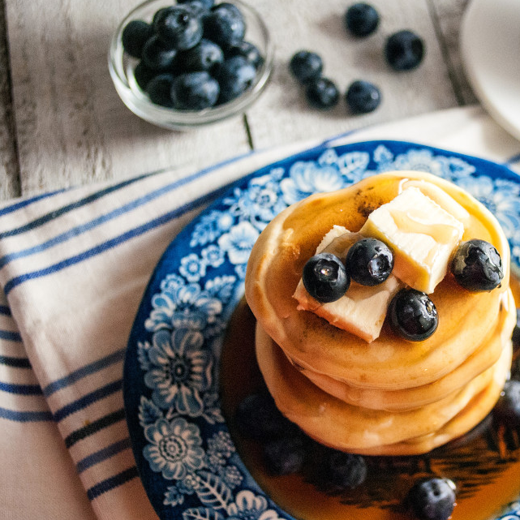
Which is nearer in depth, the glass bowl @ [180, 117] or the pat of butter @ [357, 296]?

The pat of butter

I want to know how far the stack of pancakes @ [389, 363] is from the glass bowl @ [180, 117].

About 18.5 cm

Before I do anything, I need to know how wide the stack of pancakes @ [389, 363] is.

About 10.7 cm

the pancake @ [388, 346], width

About 9.3 cm

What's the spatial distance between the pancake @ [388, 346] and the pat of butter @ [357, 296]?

About 2.3 cm

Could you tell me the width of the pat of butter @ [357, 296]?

About 3.5 cm

